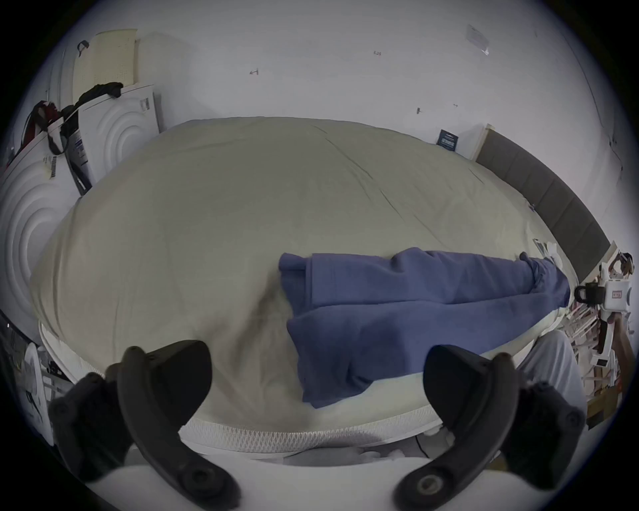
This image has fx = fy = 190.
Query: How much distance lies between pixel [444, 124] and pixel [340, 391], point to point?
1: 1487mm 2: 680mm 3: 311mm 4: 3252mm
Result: 1
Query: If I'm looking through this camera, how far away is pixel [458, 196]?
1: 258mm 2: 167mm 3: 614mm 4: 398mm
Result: 4
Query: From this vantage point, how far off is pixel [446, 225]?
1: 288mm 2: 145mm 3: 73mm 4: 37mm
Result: 1
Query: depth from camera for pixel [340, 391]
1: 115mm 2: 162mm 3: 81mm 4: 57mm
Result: 1
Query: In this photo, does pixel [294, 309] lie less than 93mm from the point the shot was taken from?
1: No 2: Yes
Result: 1
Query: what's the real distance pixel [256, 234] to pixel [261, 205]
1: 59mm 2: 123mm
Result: 1
